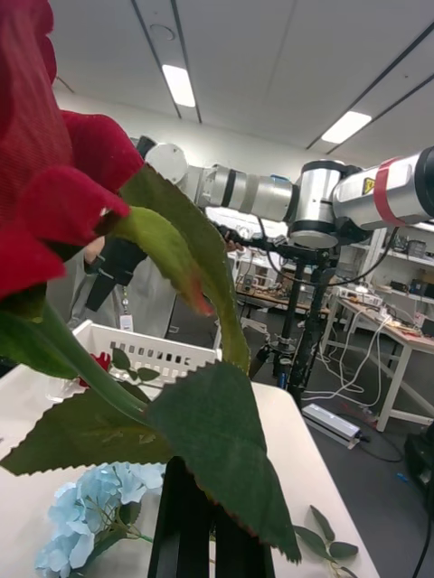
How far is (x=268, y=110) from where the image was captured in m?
4.549

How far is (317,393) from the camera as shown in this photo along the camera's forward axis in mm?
3017

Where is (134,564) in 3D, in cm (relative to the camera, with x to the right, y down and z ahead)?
(-10.1, 34.7, 44.0)

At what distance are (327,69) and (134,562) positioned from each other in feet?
13.215

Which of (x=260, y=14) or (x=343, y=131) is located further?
(x=343, y=131)

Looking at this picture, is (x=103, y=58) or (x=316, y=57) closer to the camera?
(x=316, y=57)

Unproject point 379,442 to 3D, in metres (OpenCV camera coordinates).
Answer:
(1.140, 1.071, 2.440)

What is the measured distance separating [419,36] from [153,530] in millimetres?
3602

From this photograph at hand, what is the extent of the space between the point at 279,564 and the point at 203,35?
390.7 cm

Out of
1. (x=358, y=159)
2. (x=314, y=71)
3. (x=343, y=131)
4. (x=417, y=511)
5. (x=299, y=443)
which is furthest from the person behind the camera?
(x=358, y=159)

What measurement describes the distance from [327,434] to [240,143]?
15.097ft

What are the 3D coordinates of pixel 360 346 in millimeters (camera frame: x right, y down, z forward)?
(1854, 732, 4512)

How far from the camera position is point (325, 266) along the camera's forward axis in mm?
1161

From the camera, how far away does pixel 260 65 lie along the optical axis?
3.553 metres

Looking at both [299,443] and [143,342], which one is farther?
[143,342]

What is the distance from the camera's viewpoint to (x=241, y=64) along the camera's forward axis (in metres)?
3.608

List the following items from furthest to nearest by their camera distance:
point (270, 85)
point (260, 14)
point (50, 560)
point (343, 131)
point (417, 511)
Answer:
point (343, 131) > point (270, 85) > point (260, 14) > point (417, 511) > point (50, 560)

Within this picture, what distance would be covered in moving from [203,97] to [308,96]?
1.387 meters

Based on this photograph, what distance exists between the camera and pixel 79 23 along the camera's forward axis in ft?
11.365

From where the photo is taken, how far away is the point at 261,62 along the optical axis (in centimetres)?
349.5

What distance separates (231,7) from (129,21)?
3.462ft

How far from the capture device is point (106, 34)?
3.582 metres

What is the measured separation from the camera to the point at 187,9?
2943 mm
